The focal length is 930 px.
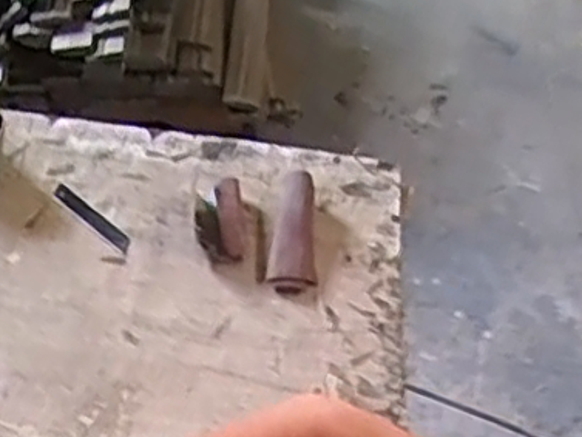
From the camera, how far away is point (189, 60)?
6.687 ft

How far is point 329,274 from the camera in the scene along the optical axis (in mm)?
852

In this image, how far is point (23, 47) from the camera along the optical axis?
6.276 feet

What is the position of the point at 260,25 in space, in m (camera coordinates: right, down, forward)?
(-0.081, -0.506, 2.437)

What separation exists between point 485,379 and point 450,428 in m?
0.130

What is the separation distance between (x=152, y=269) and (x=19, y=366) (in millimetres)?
147

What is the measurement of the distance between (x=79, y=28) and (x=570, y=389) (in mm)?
1224

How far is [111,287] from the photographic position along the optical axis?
2.671 ft

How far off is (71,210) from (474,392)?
1.147 metres

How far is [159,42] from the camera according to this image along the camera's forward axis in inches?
77.62

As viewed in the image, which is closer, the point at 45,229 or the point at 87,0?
the point at 45,229

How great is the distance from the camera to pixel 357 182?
93.4 cm

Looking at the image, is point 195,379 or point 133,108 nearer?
point 195,379

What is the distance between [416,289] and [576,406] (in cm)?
39.2

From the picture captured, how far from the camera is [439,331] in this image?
188.3 cm

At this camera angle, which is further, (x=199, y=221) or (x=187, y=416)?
(x=199, y=221)

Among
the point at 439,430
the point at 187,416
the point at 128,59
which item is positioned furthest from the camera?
the point at 128,59

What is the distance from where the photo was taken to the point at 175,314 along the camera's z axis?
2.647ft

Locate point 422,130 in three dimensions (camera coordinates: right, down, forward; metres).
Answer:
(0.317, -0.212, 2.248)

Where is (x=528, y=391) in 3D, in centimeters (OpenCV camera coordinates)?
(46.2, 33.6, 181.3)

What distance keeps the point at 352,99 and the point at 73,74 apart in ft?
2.566

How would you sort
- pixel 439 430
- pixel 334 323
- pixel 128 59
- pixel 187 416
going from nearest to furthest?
pixel 187 416, pixel 334 323, pixel 439 430, pixel 128 59

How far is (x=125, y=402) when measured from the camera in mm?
741
